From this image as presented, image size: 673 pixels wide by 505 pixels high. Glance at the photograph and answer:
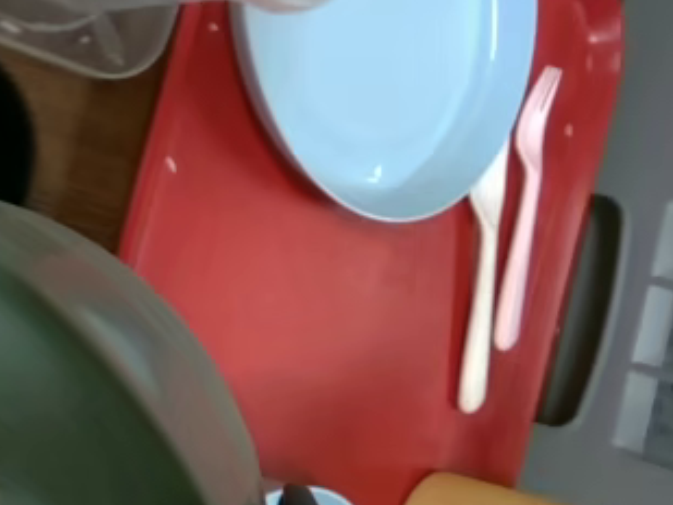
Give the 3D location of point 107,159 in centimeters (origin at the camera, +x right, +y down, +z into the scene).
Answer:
(-7.7, -3.1, 23.1)

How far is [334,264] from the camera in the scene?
312mm

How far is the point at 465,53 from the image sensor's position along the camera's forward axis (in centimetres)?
35.1

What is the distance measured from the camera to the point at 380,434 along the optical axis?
35.3 cm

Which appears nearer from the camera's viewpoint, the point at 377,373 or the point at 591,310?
the point at 377,373

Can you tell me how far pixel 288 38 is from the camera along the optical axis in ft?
0.90

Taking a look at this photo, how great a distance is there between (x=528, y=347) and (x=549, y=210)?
83 mm

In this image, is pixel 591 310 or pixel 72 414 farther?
pixel 591 310

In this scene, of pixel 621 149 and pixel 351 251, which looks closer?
pixel 351 251

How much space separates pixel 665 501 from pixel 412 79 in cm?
27.5

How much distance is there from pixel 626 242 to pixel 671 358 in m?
0.07

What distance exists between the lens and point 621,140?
1.512ft

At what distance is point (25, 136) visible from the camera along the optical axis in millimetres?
170

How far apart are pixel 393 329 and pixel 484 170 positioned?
0.09 m

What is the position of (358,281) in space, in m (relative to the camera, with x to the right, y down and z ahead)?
(0.009, 0.014, 0.325)

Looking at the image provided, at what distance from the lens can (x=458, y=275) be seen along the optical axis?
14.97 inches

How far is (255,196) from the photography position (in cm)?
27.6

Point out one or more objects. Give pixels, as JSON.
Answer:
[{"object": "pale green bowl", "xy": [86, 377]}]
